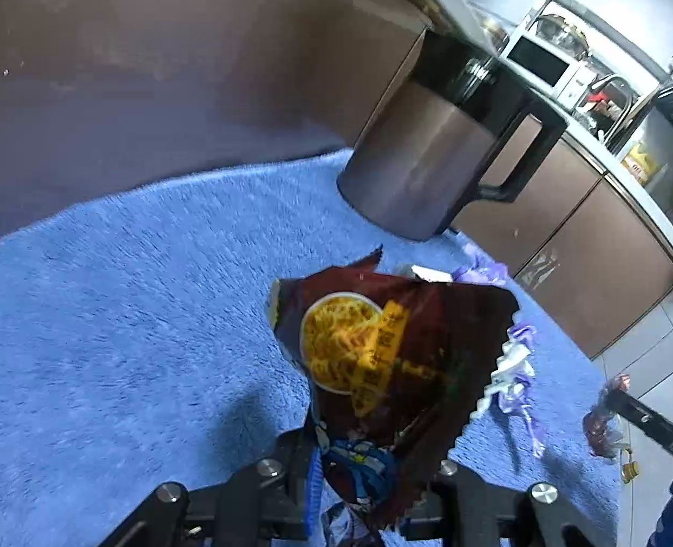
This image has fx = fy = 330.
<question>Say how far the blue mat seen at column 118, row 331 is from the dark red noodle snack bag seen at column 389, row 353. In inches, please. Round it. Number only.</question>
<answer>7</answer>
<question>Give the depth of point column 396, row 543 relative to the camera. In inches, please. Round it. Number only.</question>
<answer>5</answer>
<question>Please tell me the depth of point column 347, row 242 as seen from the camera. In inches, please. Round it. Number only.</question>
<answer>13</answer>
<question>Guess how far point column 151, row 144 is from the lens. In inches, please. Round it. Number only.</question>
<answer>9</answer>
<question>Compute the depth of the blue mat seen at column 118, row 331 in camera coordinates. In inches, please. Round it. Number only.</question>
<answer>6</answer>
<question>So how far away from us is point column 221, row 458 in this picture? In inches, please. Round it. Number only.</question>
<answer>6</answer>
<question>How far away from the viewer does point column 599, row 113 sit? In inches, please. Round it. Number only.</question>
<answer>38</answer>
